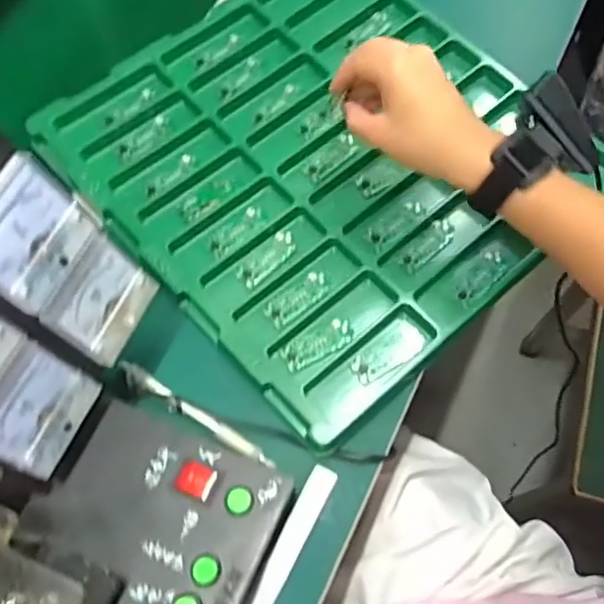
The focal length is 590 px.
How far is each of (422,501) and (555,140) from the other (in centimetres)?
34.2

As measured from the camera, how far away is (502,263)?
48.6 centimetres

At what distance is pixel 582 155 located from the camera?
39.7 cm

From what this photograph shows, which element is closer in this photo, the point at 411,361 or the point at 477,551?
the point at 411,361

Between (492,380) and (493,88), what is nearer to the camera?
(493,88)

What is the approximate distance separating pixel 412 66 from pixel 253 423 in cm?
27.8

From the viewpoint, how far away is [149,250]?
494 mm

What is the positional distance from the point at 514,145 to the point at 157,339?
0.299 metres

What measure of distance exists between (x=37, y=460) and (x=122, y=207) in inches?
9.42

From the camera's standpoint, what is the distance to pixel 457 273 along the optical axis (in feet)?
1.605

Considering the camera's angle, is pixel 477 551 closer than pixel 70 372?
No

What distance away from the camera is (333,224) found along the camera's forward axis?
1.636 ft

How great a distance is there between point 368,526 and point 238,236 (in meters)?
0.301

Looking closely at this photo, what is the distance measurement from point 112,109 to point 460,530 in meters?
0.508

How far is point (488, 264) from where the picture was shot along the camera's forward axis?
1.597 ft

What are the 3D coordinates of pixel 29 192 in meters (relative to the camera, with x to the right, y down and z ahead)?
(-0.143, -0.057, 0.326)

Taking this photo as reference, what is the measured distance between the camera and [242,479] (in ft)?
1.231

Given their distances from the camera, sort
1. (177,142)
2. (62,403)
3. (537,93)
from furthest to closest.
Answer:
(177,142) > (537,93) > (62,403)

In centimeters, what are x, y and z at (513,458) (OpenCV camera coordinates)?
(41.5, 30.7, 110.4)

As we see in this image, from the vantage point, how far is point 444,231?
1.647ft

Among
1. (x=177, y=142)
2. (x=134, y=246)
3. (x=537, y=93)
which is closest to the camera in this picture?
(x=537, y=93)

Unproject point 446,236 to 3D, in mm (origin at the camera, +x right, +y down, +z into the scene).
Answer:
(124, -55, 500)

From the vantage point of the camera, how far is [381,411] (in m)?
0.439
